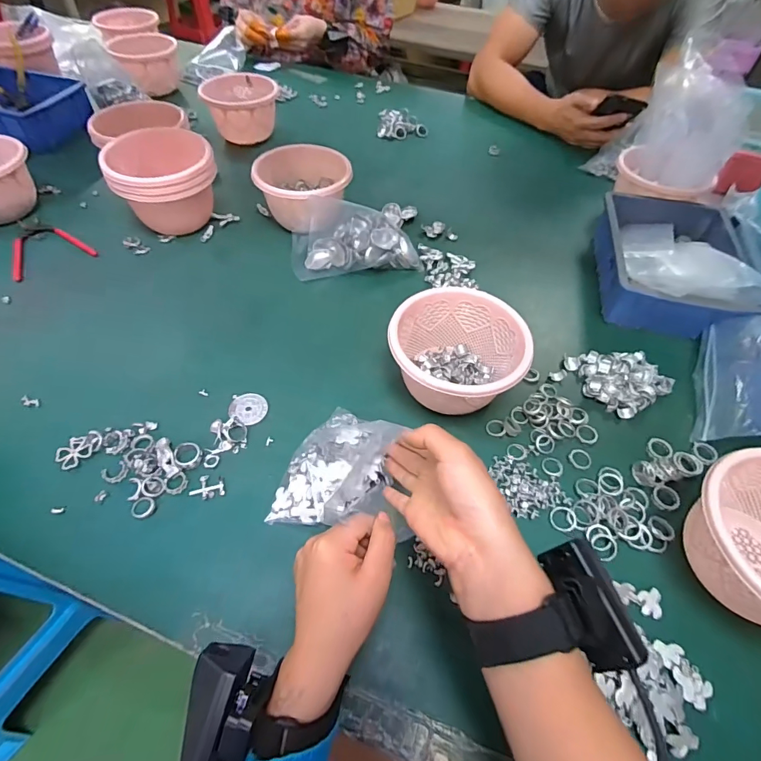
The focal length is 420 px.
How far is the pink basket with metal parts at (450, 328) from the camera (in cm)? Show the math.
Opposite edges: (388, 348), (533, 348)
Real size ~ 16.9 cm
Size in pixels = 533 - 388 = 145 px
Distance = focal length * real size / size in pixels = 420 * 16.9 / 145 = 49.0 cm
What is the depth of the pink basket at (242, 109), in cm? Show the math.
Opposite edges: (197, 91), (278, 91)
Real size ~ 16.5 cm
Size in pixels = 278 - 197 = 81 px
Distance = focal length * real size / size in pixels = 420 * 16.5 / 81 = 85.6 cm
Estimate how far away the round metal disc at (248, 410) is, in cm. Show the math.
Opposite edges: (228, 410), (268, 410)
Real size ~ 4.7 cm
Size in pixels = 268 - 228 = 40 px
Distance = focal length * real size / size in pixels = 420 * 4.7 / 40 = 49.4 cm
